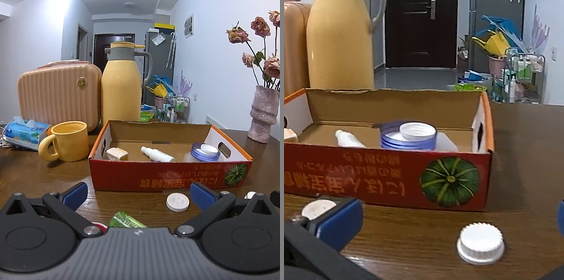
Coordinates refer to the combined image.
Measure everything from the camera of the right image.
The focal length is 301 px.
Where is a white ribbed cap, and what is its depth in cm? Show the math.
Location: (481, 243)
Edges: (456, 243), (505, 243)
Span in the image = 505 − 456 = 49 px
True span ≈ 4.2 cm
Depth = focal length × true span / span in the image = 301 × 4.2 / 49 = 25.8 cm
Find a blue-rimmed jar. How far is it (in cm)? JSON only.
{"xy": [408, 140], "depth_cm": 32.9}
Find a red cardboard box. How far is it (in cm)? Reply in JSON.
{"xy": [364, 174], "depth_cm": 29.3}
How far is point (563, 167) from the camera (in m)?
0.407
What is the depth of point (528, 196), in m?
0.338
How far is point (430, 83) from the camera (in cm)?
404.5
